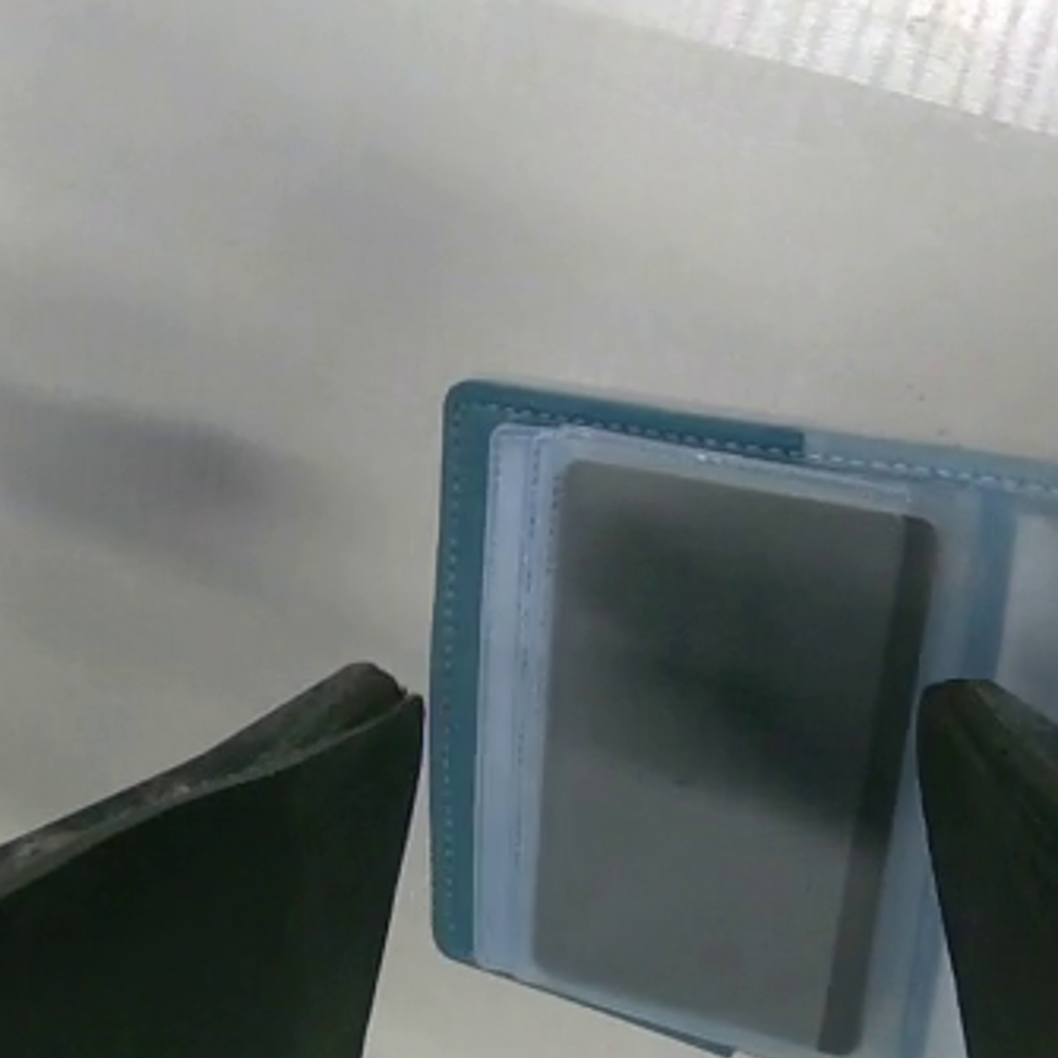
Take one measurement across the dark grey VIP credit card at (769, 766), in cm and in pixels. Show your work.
True span ≈ 5.6 cm
Edge pixels: (547, 731), (896, 787)
Apparent span = √((896 - 547)² + (787 - 731)²) = 353 px
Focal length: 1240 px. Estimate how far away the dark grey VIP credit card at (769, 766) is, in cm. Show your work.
Distance = focal length · true span / apparent span = 1240 · 5.6 / 353 = 19.7 cm
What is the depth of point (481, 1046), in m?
0.226
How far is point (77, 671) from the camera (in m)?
0.240
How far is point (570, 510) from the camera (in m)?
0.188
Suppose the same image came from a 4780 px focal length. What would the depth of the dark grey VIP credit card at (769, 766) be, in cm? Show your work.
Distance = focal length · true span / apparent span = 4780 · 5.6 / 353 = 75.8 cm
